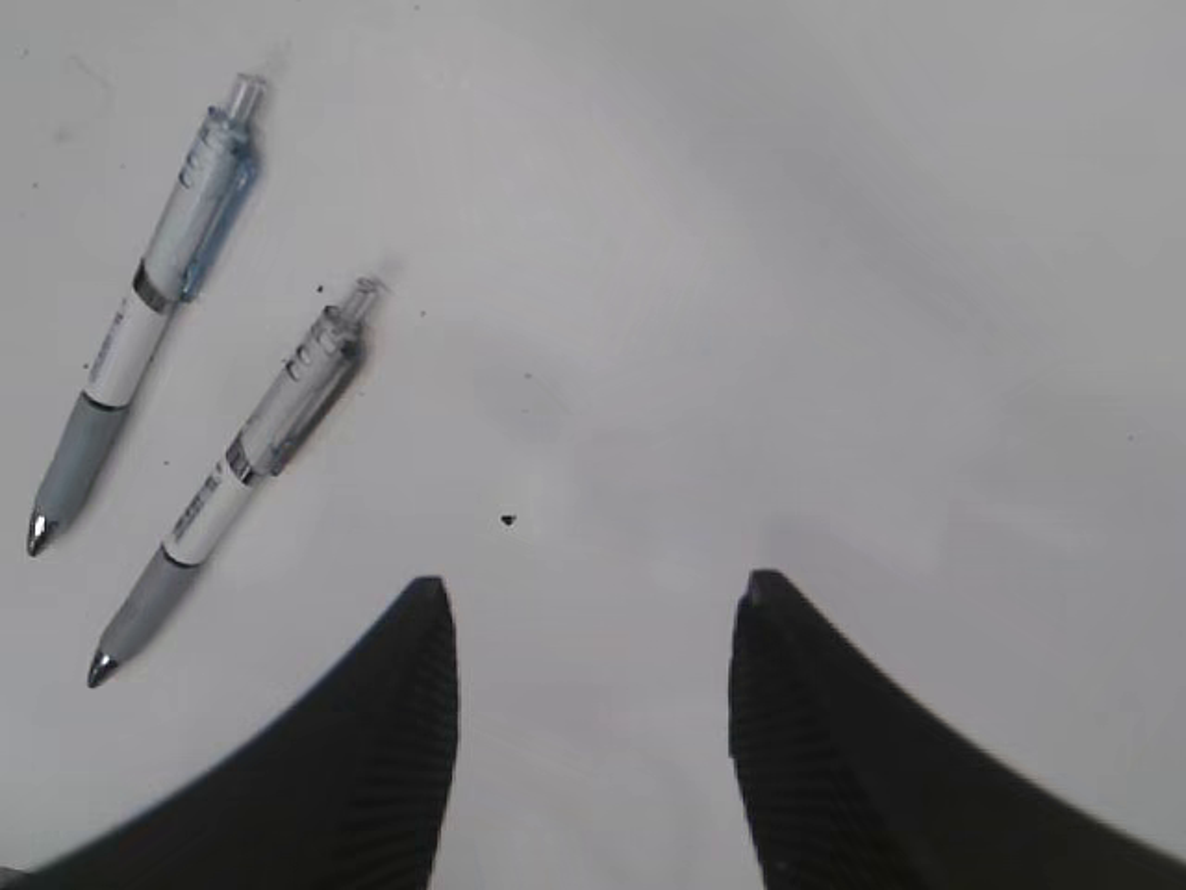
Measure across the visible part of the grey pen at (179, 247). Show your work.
True span: about 15.0 cm
Edges: (28, 551), (262, 82)
Span in the image = sqrt((262 - 28)^2 + (551 - 82)^2) = 524 px
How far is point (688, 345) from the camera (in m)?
0.221
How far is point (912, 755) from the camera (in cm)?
7.7
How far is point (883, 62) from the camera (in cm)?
20.1
